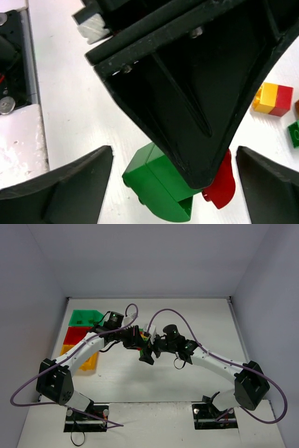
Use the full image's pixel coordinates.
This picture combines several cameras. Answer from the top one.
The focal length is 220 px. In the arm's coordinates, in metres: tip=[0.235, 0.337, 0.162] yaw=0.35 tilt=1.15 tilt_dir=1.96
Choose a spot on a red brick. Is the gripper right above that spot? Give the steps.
Red brick: at (221, 185)
Spot straight below the gripper: (173, 150)
Offset right in the image ≈ 0.030 m
Offset up in the image ≈ -0.023 m
Image right, in the arm's axes = (cos(yaw), sin(yaw)) = (cos(0.35), sin(0.35)) = (0.939, 0.343)
Image up, in the arm's axes = (-sin(yaw), cos(yaw)) = (-0.343, 0.939)
Move = offset right * image right + offset up * image up = 0.030 * (0.939, 0.343) + (-0.023) * (-0.343, 0.939) = (0.036, -0.011) m
Target = tip + move = (0.235, 0.337) + (0.036, -0.011) = (0.271, 0.326) m
Distance to move = sqrt(0.036^2 + (-0.011)^2) = 0.038 m
Lined up (within 0.02 m)? 0.038 >= 0.02, so no
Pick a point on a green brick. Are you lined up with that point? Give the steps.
Green brick: at (158, 185)
Spot straight below the gripper: (173, 150)
Offset right in the image ≈ -0.007 m
Offset up in the image ≈ -0.023 m
Image right, in the arm's axes = (cos(yaw), sin(yaw)) = (cos(0.35), sin(0.35)) = (0.939, 0.343)
Image up, in the arm's axes = (-sin(yaw), cos(yaw)) = (-0.343, 0.939)
Move = offset right * image right + offset up * image up = -0.007 * (0.939, 0.343) + (-0.023) * (-0.343, 0.939) = (0.001, -0.024) m
Target = tip + move = (0.235, 0.337) + (0.001, -0.024) = (0.236, 0.313) m
Distance to move = sqrt(0.001^2 + (-0.024)^2) = 0.024 m
Lined up (within 0.02 m)? 0.024 >= 0.02, so no
